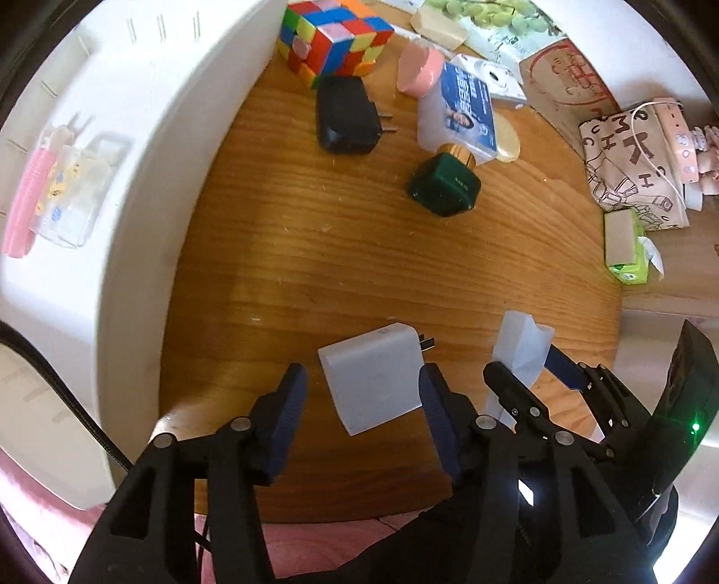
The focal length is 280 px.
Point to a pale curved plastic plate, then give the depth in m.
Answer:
[521, 354], 0.155 m

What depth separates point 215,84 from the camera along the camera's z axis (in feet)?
0.279

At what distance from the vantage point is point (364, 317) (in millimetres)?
181

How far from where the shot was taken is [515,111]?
0.227 meters

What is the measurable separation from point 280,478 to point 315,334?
11.4 cm

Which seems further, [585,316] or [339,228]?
[585,316]

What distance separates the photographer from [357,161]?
0.172 meters

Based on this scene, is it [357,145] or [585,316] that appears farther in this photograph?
[585,316]

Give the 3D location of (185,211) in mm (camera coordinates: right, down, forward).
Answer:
(-97, -49, 125)

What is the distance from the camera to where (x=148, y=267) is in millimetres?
95

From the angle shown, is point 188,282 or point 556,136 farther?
point 556,136

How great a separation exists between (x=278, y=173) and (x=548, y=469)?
0.196 metres

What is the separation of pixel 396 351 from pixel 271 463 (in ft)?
0.334

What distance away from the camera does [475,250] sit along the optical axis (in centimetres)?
20.9

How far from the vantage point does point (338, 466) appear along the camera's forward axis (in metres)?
0.181

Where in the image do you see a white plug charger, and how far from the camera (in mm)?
(373, 382), 153 mm

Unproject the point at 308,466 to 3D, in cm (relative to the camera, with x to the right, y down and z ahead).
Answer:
(-3.8, 12.1, 17.4)

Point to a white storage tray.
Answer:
[135, 180]

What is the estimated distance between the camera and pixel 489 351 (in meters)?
0.222

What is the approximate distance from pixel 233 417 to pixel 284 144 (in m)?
0.181
